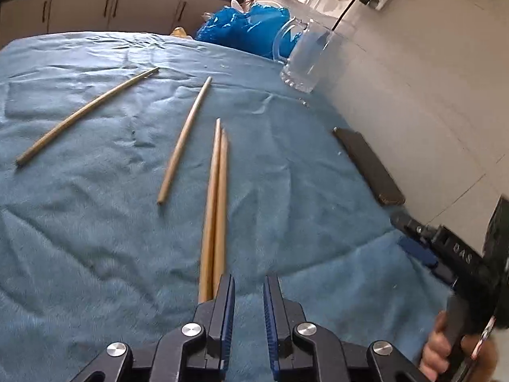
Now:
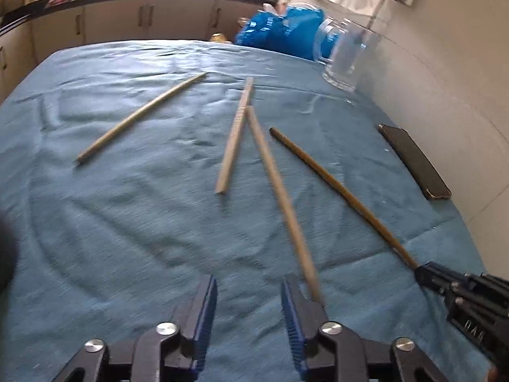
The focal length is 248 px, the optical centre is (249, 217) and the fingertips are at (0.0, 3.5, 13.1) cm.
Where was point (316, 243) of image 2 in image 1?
[256, 254]
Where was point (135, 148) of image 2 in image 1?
[75, 150]
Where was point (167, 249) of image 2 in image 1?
[99, 261]
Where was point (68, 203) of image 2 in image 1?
[4, 211]
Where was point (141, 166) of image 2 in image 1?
[79, 169]
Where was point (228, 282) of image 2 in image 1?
[161, 296]
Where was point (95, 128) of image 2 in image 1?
[39, 127]
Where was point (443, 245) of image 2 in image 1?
[392, 252]
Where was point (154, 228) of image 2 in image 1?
[87, 238]
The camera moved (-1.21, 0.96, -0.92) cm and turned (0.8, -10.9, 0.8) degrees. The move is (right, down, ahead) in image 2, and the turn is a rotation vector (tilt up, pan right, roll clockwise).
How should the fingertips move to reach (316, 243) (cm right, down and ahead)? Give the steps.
Same point in image 1: (256, 254)
Lens distortion: small
With the camera's turn undone = (256, 254) rotated by (-0.8, 10.9, -0.8) degrees = (305, 258)
Disparity in y = 258 - 243 = 15 px
Pixels from centre = 258 - 217 = 41 px
Depth = (focal length * move down - pixels from centre * move ahead) / disparity = (248 * 0.96 - 41 * (-0.92)) / 15 = (238.08 - (-37.72)) / 15 = 275.8 / 15 = 18.4 cm
Right of the camera = (x - centre x) * depth / focal length = (316 - 249) * 18.4 / 248 = 5.0 cm
Down from the camera = (y - centre y) * depth / focal length = (243 - 217) * 18.4 / 248 = 1.9 cm
From the fingertips = (right, down, depth) - fingertips = (5.0, 1.9, 18.4) - (0.0, 3.5, 13.1) = (5.0, -1.6, 5.3) cm
If I closed now, would that point be between the fingertips? no
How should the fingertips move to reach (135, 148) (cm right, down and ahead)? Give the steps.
Same point in image 1: (75, 150)
Lens distortion: too large to triangulate
Estimated depth: about 20.0 cm
Right of the camera: about -10.2 cm
Down from the camera: about -6.2 cm
From the fingertips = (right, down, depth) - fingertips = (-10.2, -6.2, 20.0) - (0.0, 3.5, 13.1) = (-10.2, -9.7, 6.9) cm
If I closed now, would that point be between the fingertips? no
